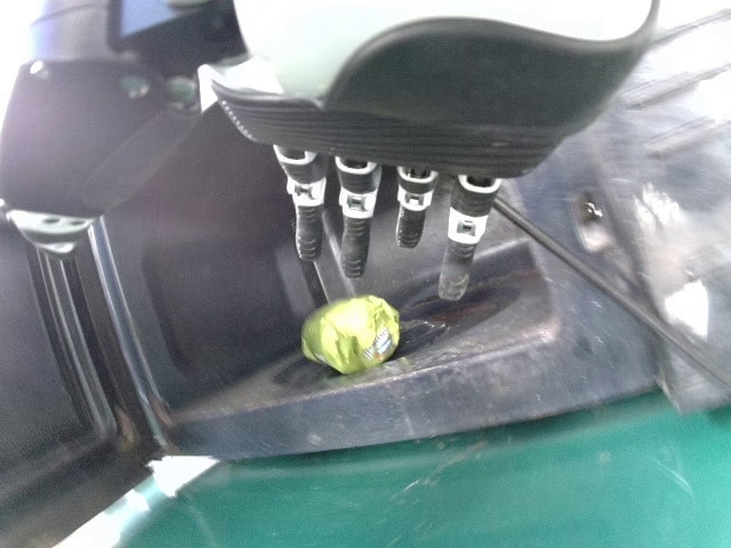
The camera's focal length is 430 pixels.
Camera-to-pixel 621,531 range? 103mm
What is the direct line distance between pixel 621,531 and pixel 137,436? 310mm
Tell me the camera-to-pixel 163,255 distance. 345mm
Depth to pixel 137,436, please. 267mm
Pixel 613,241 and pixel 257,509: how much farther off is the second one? 55mm
